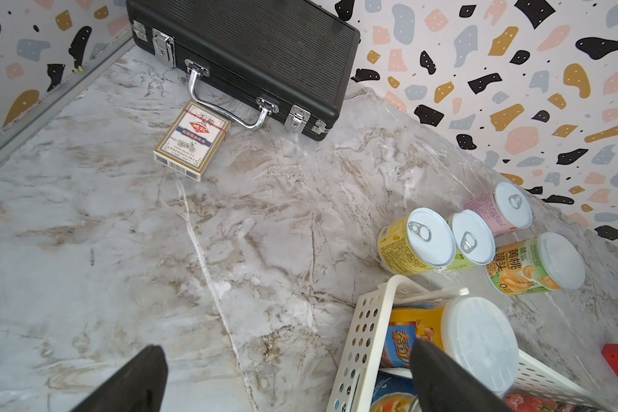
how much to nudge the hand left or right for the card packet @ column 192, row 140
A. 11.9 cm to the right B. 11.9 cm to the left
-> B
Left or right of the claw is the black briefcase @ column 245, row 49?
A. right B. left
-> B
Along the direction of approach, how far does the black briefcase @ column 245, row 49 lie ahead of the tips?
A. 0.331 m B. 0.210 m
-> A
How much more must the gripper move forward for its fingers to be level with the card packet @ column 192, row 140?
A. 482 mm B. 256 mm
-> B
